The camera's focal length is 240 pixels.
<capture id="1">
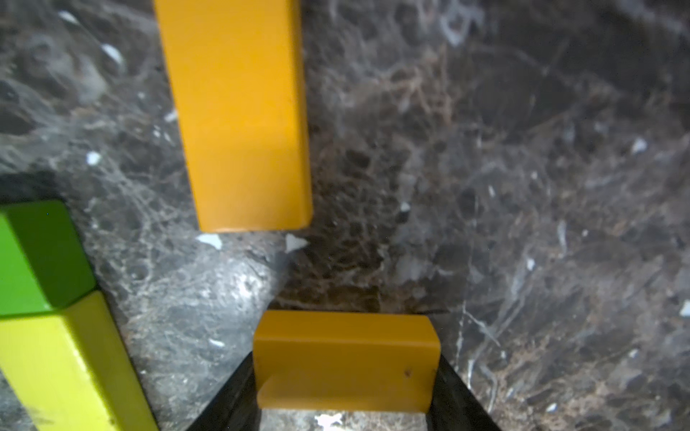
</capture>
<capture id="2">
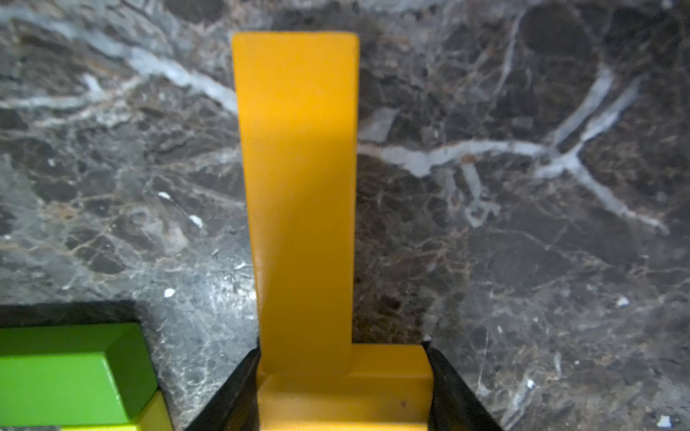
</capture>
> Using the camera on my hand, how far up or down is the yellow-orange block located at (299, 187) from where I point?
6.7 cm up
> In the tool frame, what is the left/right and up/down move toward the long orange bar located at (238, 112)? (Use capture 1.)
2.5 cm left, 8.3 cm up
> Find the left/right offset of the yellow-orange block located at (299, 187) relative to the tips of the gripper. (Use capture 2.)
1.1 cm left
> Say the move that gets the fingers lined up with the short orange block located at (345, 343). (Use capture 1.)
0.1 cm right, 2.0 cm up
